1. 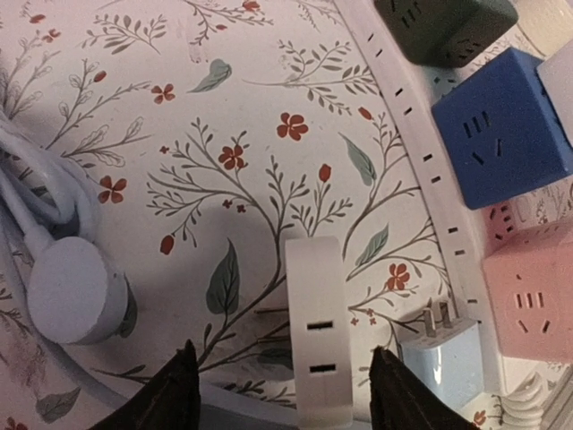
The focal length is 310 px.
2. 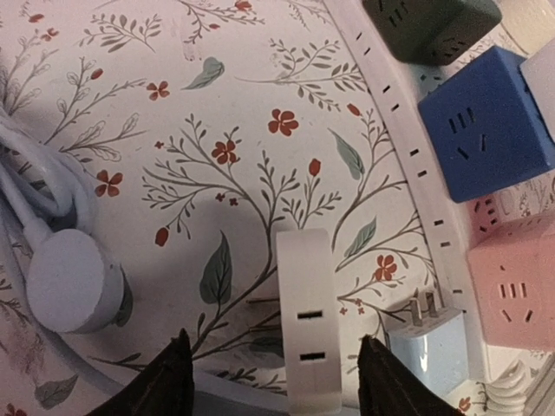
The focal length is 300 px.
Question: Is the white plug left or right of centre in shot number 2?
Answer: left

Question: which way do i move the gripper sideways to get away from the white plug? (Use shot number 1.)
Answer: right

